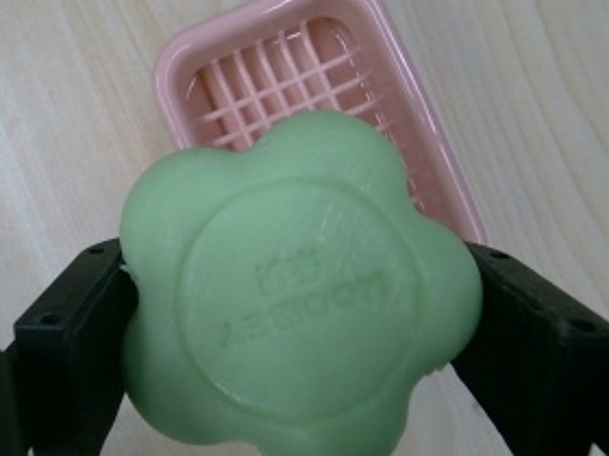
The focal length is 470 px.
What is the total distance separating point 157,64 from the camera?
15.2cm

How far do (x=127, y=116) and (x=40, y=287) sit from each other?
0.077m

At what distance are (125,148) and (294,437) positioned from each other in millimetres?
148

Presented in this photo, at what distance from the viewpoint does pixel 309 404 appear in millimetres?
67

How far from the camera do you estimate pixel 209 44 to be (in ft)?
0.513

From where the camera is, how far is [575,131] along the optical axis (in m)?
0.212

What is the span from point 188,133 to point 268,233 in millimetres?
99

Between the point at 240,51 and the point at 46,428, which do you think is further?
the point at 240,51

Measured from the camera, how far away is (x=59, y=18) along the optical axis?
0.584 ft

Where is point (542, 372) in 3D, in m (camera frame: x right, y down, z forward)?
(0.034, 0.021, 0.073)

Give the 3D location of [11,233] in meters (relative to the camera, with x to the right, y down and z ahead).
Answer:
(-0.116, 0.002, 0.175)

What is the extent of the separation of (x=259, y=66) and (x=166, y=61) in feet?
0.112

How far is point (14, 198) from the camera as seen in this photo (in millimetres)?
175

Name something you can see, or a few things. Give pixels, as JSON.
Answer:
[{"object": "green soap", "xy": [299, 302]}]

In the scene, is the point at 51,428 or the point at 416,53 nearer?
the point at 51,428

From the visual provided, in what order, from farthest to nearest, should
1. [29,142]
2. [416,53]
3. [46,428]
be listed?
[416,53]
[29,142]
[46,428]

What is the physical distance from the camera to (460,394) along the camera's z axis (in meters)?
0.205

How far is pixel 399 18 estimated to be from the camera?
199mm
